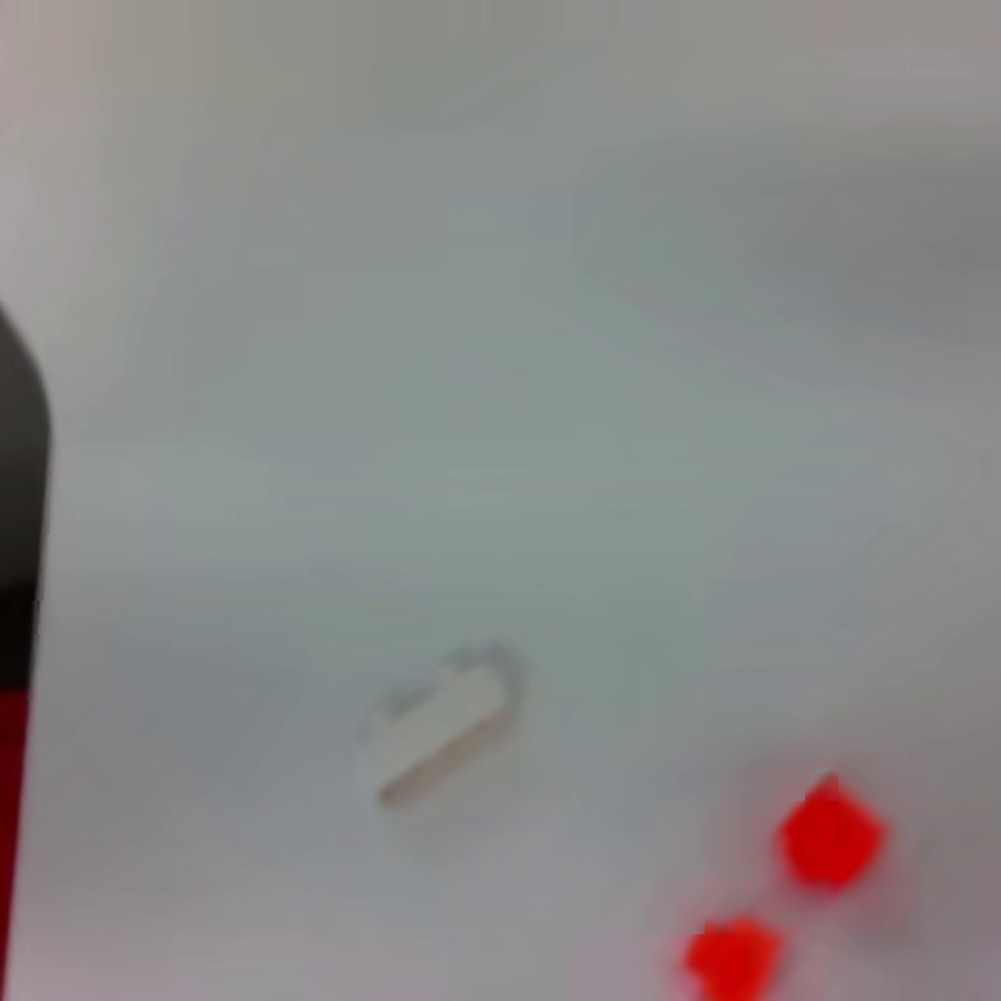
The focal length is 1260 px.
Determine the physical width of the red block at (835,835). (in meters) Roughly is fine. approximately 0.02 m
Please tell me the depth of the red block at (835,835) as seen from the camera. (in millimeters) approximately 246 mm
